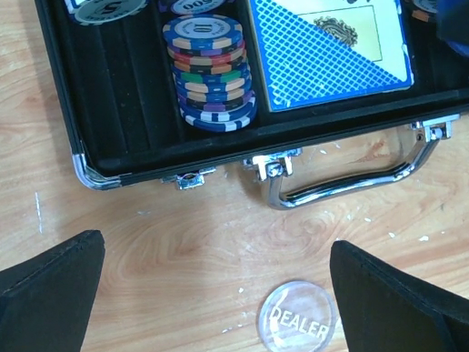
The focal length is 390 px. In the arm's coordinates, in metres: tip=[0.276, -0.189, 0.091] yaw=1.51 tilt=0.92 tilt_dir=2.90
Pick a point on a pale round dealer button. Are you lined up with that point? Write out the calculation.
Pale round dealer button: pixel (297, 315)
Spot straight below the gripper: (185, 231)
Offset right in the image ≈ 0.073 m
Offset up in the image ≈ -0.054 m
Image right, in the arm's axes = (cos(yaw), sin(yaw)) = (cos(1.51), sin(1.51)) = (0.061, 0.998)
Image up, in the arm's axes = (-sin(yaw), cos(yaw)) = (-0.998, 0.061)
Move = offset right × image right + offset up × image up = 0.073 × (0.061, 0.998) + (-0.054) × (-0.998, 0.061) = (0.058, 0.070) m
Target = tip + move = (0.276, -0.189) + (0.058, 0.070) = (0.334, -0.119) m
Length of the move = √(0.058² + 0.070²) = 0.091 m
Lined up (within 0.02 m)? 0.091 ≥ 0.02, so no
